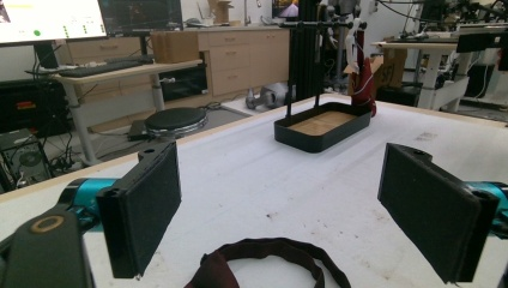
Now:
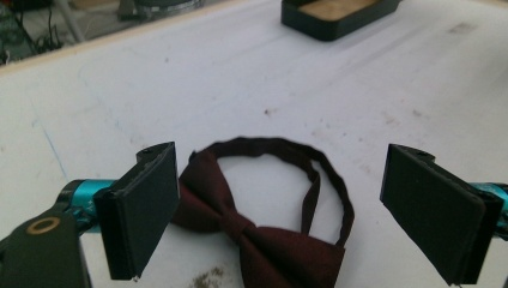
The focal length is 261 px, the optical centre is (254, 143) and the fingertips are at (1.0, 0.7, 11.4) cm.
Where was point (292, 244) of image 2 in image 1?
out of view
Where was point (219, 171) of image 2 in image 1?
[230, 271]
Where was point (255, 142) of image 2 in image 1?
[261, 242]
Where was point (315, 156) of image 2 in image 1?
[316, 254]
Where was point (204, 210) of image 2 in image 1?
out of view
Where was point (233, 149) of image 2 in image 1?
[240, 251]
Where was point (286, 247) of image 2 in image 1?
out of view
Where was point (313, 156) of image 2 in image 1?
[314, 254]
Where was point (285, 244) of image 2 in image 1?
out of view
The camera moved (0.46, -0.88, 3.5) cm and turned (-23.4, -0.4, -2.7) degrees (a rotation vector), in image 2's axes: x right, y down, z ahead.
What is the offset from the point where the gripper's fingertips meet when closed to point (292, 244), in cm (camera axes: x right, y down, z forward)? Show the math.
Same point in image 1: out of view, so can't triangulate
Estimated depth ≈ 14.0 cm
Right of the camera = (x − centre x) × depth ÷ focal length = (292 − 254) × 14.0 ÷ 261 = 2.0 cm
Down from the camera = (y − centre y) × depth ÷ focal length = (244 − 143) × 14.0 ÷ 261 = 5.4 cm
Offset = (right, down, depth) − fingertips = (2.0, 5.4, 14.0) − (1.0, 0.7, 11.4) = (1.0, 4.7, 2.6) cm
Is that point where the fingertips would close? no
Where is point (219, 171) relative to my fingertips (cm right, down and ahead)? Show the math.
Same point in image 1: (230, 271)
Lens distortion: small, but the parallax is too slight for a reliable depth
Estimated depth ≈ 17.6 cm
Right of the camera = (x − centre x) × depth ÷ focal length = (219 − 254) × 17.6 ÷ 261 = -2.4 cm
Down from the camera = (y − centre y) × depth ÷ focal length = (171 − 143) × 17.6 ÷ 261 = 1.9 cm
Offset = (right, down, depth) − fingertips = (-2.4, 1.9, 17.6) − (1.0, 0.7, 11.4) = (-3.4, 1.2, 6.2) cm
Is that point where the fingertips would close? no
